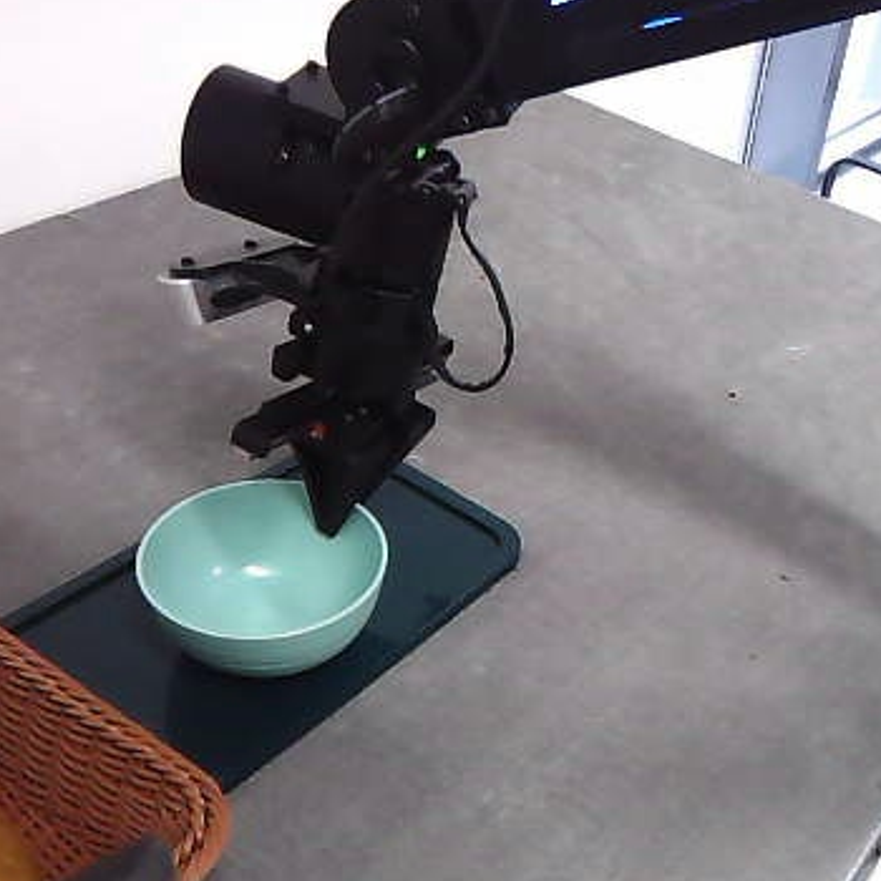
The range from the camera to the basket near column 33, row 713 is fifty centimetres.
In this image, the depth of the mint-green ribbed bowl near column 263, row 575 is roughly sixty-three centimetres.
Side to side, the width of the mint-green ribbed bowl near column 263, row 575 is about twelve centimetres.
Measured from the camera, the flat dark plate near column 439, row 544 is sixty-eight centimetres away.
